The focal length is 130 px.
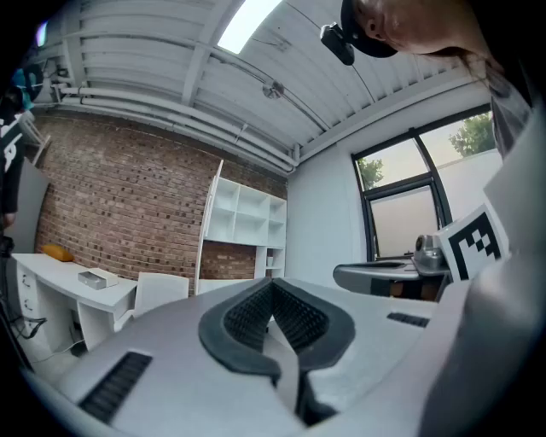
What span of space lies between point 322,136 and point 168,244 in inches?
98.68

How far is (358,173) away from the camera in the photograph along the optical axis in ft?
5.136

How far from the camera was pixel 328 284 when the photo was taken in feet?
4.489

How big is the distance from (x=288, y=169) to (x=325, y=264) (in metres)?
1.558

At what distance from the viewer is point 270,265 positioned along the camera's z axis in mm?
1563

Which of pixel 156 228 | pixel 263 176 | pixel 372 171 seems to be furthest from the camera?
pixel 263 176

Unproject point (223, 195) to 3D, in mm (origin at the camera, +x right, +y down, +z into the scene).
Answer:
(-616, -259, 1517)

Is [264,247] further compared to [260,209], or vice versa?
[260,209]

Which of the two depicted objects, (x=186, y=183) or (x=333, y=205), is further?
(x=333, y=205)

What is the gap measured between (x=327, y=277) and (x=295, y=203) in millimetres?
1245

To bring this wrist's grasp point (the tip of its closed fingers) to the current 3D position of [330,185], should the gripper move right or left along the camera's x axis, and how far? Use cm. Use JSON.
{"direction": "right", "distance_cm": 78.6}

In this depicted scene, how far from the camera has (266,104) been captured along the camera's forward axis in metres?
1.366

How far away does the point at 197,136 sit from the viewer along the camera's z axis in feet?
4.789

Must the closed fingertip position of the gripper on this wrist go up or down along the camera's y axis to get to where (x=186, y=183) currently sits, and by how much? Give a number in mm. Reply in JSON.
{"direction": "up", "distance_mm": 454}

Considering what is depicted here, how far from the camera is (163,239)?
1.088 m

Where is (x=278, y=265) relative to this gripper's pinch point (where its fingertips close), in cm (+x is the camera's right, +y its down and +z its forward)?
(6.5, 59.2, 151.4)

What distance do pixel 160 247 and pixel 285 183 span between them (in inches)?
85.52

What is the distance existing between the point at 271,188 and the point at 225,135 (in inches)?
42.88

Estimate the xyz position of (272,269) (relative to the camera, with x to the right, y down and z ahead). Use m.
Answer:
(-0.006, 0.725, 1.696)

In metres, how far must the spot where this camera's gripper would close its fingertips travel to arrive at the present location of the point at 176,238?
1.497

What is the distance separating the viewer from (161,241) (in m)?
1.073

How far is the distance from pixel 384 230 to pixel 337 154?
4.056ft

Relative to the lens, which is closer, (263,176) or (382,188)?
(382,188)

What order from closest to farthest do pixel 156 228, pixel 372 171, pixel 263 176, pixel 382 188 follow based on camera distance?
1. pixel 156 228
2. pixel 382 188
3. pixel 372 171
4. pixel 263 176

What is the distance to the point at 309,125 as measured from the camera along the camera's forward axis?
1.649 meters

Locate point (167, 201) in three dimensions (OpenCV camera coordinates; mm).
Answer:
(-1152, -164, 1172)

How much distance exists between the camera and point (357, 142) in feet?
4.889
